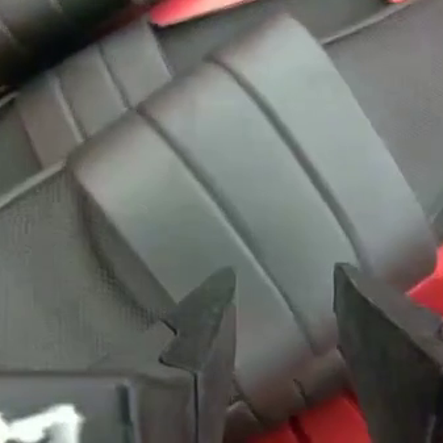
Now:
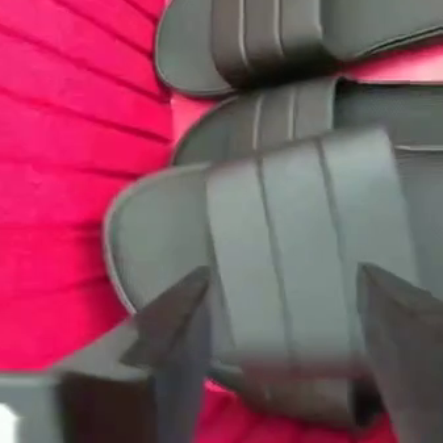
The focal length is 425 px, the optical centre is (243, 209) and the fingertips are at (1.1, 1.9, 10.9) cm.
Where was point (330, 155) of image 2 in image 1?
[243, 68]
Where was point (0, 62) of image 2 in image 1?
out of view
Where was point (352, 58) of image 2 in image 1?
out of view
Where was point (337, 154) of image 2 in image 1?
[250, 63]
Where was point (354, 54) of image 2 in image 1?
out of view
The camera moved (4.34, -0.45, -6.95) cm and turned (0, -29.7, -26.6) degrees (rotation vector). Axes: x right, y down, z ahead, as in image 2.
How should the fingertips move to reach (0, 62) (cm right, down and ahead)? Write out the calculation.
In image 1: out of view, so can't triangulate
Depth ≈ 19.9 cm
Right of the camera ≈ -11.5 cm
Down from the camera ≈ -7.0 cm
Offset = (right, down, depth) - fingertips = (-11.5, -7.0, 19.9) - (1.1, 1.9, 10.9) = (-12.6, -8.9, 9.0) cm
Between the fingers? no
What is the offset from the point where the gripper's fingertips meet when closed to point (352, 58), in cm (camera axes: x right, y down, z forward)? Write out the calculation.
In image 1: out of view, so can't triangulate
Depth ≈ 24.6 cm
Right of the camera = (x - centre x) · depth / focal length = (352 - 243) · 24.6 / 425 = 6.3 cm
Down from the camera = (y - centre y) · depth / focal length = (58 - 209) · 24.6 / 425 = -8.7 cm
Offset = (right, down, depth) - fingertips = (6.3, -8.7, 24.6) - (1.1, 1.9, 10.9) = (5.2, -10.6, 13.7) cm
Between the fingers? no
